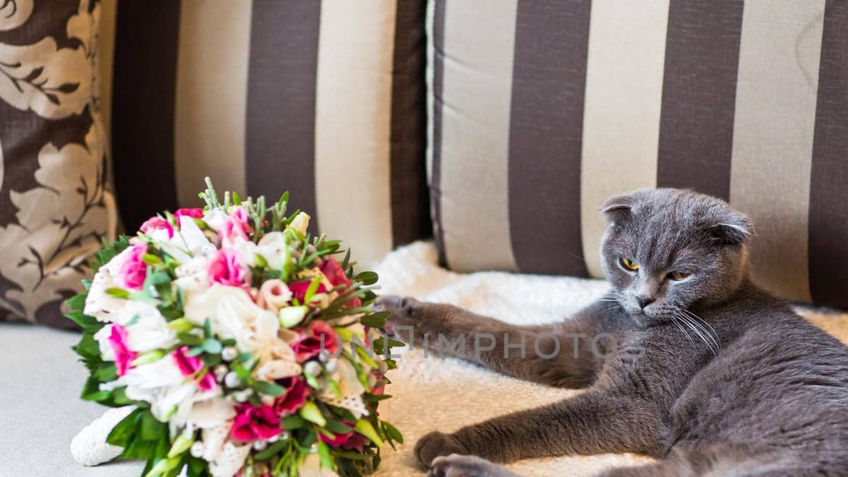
the wedding bouquet at pixel [236, 355] camera distance: 0.94 meters
the grey cat at pixel [712, 428] depth (from camera): 1.09 meters
depth of the point at [55, 157]: 1.24 meters
distance the grey cat at pixel [712, 428] to the wedding bouquet at pixel [236, 355]: 0.38 meters
range to the point at [333, 151]: 1.35 meters
depth at the point at [527, 121]: 1.30 meters
Euclidean the point at [55, 157]–the point at [527, 121]: 0.43 meters
